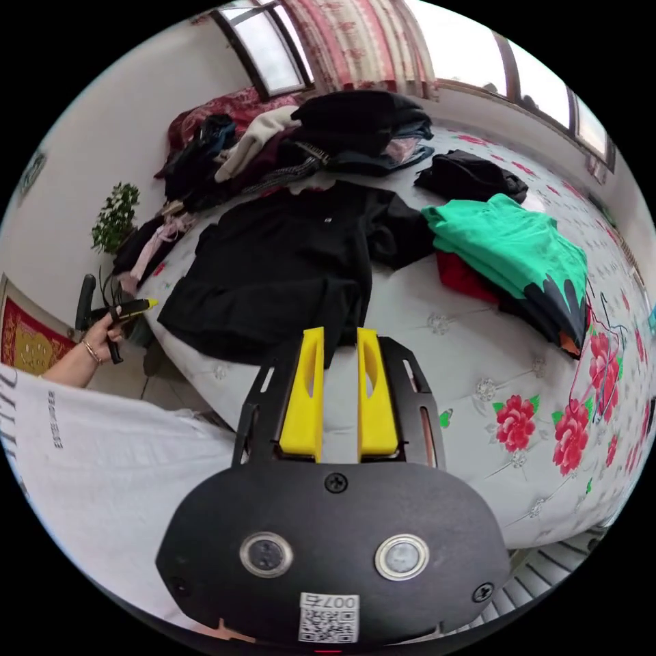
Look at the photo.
Given point (370, 484) and point (242, 264), the farther one from the lens is point (242, 264).
The direct distance between point (254, 482) and point (269, 256) works out to 15.6 inches.
Point (254, 482) lies at roughly 1.7 inches from the camera.
In camera coordinates, point (154, 378) has a depth of 39.5 inches.
The depth of point (346, 458) is 8.0 inches.
distance from point (154, 378) to point (242, 264) is roughly 50.0 inches
Point (339, 311) has a depth from the camera of 10.1 inches.
The camera's distance to point (269, 256) comes out to 14.5 inches.
